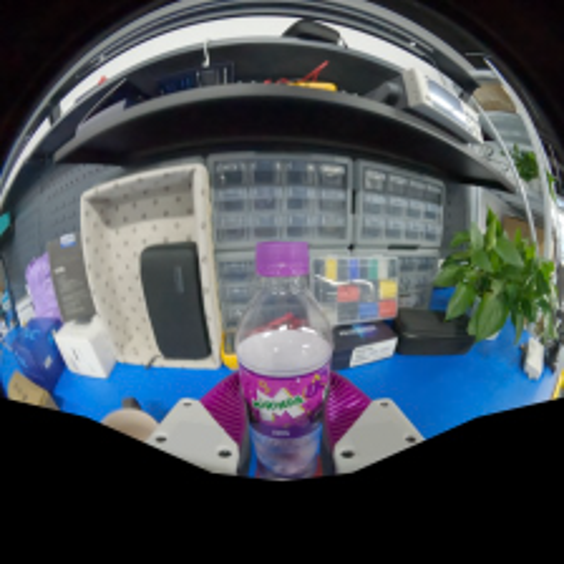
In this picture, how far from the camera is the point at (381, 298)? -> Roughly 41.9 centimeters from the viewpoint.
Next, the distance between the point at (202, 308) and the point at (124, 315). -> Around 22.9 centimeters, point to point.
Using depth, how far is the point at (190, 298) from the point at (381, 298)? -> About 36.0 centimeters apart.
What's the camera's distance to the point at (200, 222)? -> About 28.6 centimeters.
